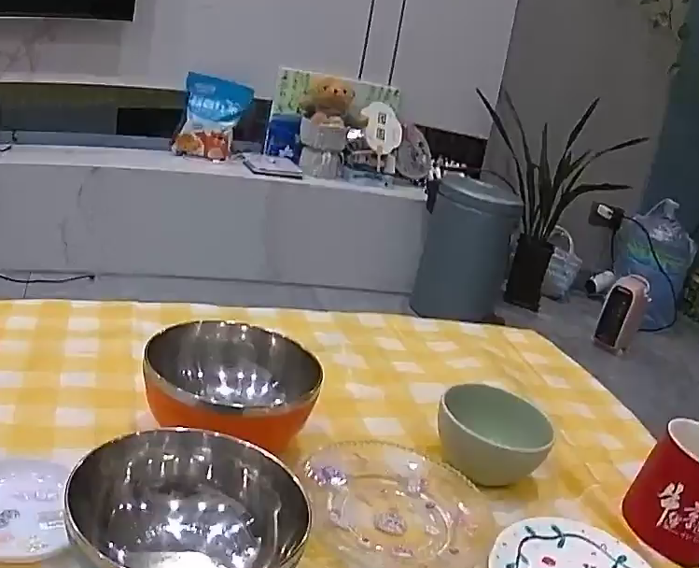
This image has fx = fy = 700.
depth reading for the surface at [160, 146]:
6.6 ft
the surface at [519, 280]–the surface at [146, 8] distance:
4.7 ft
the surface at [480, 224] compared to the surface at [158, 523], nearer:
the surface at [158, 523]
the surface at [102, 183] depth estimate:
5.7 ft
the surface at [429, 27] depth from viewpoint:
6.9 ft
